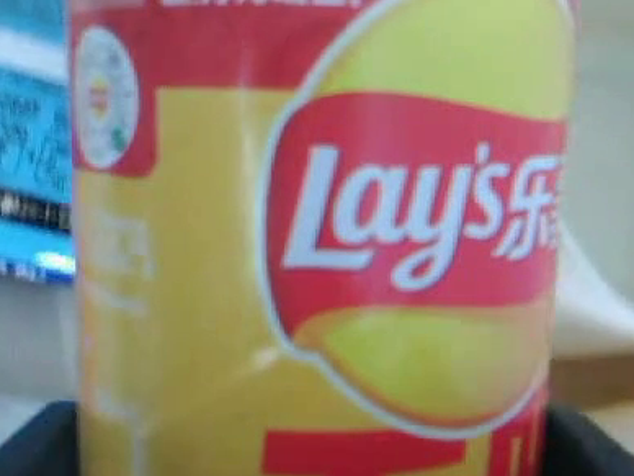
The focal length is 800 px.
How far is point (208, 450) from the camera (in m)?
0.081
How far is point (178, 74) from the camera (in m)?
0.076
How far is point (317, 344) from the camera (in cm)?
7.8
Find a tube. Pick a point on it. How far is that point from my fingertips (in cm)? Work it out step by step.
Where the fingertips would meet: at (314, 461), depth ≈ 12.0 cm
Tube: at (321, 298), depth ≈ 7.7 cm
Forward = object depth - fingertip depth = 7.7 - 12.0 = -4.3 cm
Right of the fingertips ≈ 0.1 cm
Down from the fingertips ≈ -2.7 cm
Distance = √(forward² + right² + down²) = √((-4.3)² + 0.1² + (-2.7)²) = 5.1 cm
